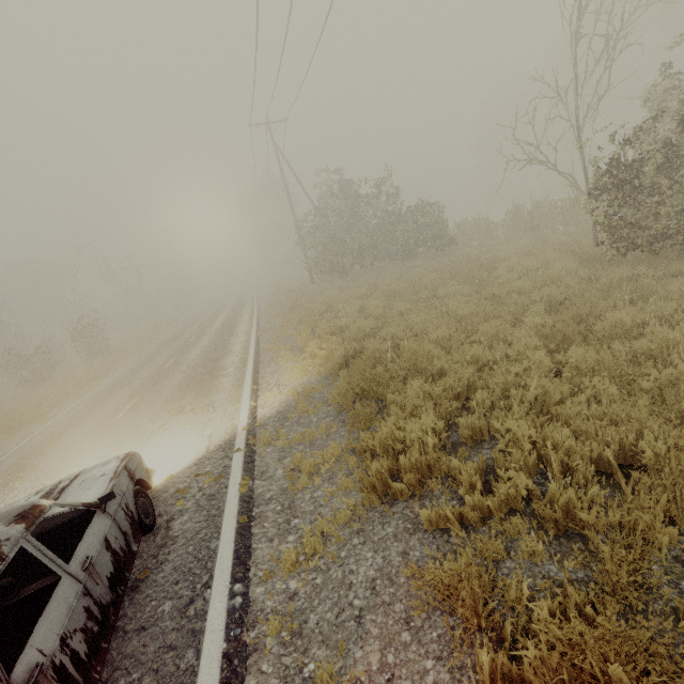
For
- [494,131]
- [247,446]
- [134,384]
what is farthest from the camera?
[494,131]

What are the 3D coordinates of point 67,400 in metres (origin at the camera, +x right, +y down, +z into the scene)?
(-12.39, 2.63, 15.45)

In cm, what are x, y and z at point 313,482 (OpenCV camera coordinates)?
(-37, 186, 453)

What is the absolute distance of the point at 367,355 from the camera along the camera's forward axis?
262 inches

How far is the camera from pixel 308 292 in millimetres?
22281

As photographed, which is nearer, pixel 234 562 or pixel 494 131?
pixel 234 562

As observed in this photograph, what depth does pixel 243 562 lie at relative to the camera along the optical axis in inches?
139

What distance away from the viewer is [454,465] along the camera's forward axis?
375cm

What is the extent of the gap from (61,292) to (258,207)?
91.1ft

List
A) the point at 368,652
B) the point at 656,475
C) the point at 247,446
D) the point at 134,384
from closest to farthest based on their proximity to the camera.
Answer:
the point at 368,652 → the point at 656,475 → the point at 247,446 → the point at 134,384

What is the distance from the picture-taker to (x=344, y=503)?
399cm

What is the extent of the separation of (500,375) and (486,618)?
3.28 meters

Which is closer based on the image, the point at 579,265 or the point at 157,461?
the point at 157,461

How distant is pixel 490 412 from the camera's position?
479 centimetres

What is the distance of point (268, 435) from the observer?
607 centimetres

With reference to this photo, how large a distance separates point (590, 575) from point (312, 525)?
8.16 ft

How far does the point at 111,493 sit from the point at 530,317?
6.81 m

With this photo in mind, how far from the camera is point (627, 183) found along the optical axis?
23.3 ft

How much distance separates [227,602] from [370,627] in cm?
134

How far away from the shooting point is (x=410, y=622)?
2.61m

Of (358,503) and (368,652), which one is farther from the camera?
(358,503)

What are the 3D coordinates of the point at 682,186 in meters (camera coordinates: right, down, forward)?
(6.92, -3.16, 6.96)
